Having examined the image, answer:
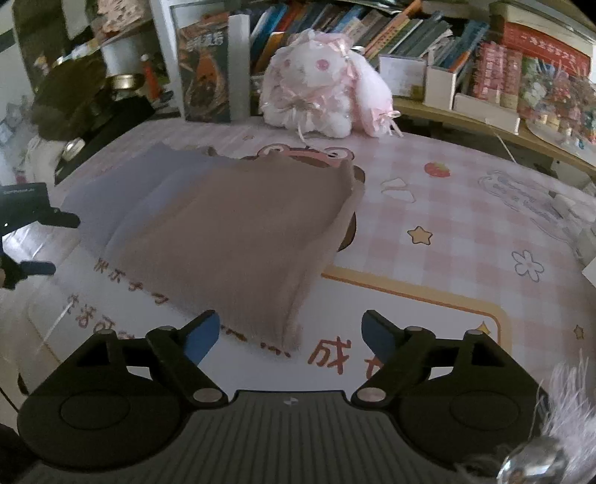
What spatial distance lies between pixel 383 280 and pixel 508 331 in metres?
0.12

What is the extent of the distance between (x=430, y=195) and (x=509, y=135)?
0.24 m

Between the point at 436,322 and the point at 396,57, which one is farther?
the point at 396,57

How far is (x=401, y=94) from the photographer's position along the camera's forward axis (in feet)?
1.37

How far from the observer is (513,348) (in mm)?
153

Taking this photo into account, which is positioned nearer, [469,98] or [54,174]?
[469,98]

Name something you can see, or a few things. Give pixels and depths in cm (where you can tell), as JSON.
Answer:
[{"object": "folded brown garment", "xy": [245, 238]}, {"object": "bookshelf", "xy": [409, 33], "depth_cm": 34.4}, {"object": "poster-covered book", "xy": [203, 75], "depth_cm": 46.5}, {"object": "pink plush rabbit", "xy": [320, 85], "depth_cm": 35.1}]

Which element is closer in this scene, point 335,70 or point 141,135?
point 335,70

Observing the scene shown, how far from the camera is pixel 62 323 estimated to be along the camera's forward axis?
20.9cm

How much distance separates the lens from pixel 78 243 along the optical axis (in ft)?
0.99

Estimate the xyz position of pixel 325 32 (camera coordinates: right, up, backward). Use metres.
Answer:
(0.070, 0.402, -0.400)

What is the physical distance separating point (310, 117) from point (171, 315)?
0.34m

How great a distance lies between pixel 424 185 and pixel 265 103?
28.7 cm

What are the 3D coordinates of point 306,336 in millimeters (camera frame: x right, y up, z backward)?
(13, -64, -194)

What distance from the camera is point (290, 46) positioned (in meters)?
0.34

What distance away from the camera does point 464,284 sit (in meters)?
0.20

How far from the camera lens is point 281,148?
0.40 meters

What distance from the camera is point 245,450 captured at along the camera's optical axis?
0.130 feet
